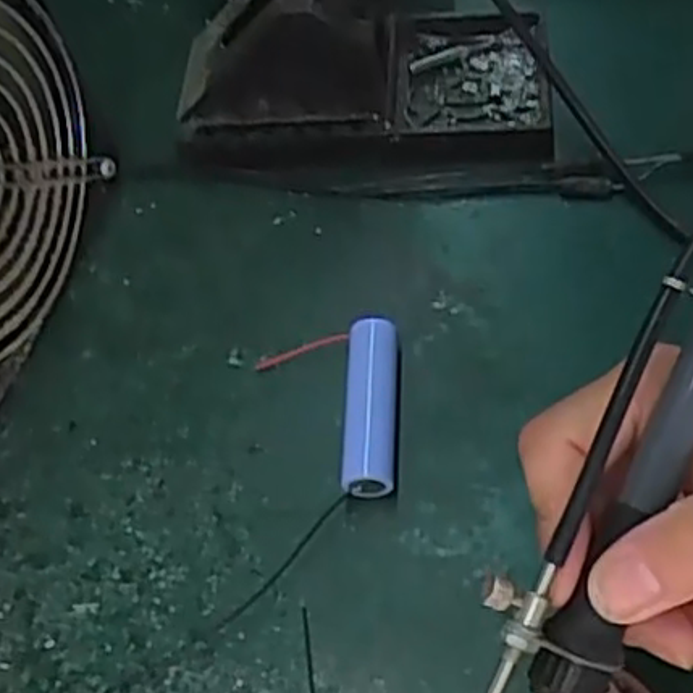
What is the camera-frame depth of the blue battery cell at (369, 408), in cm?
35.4
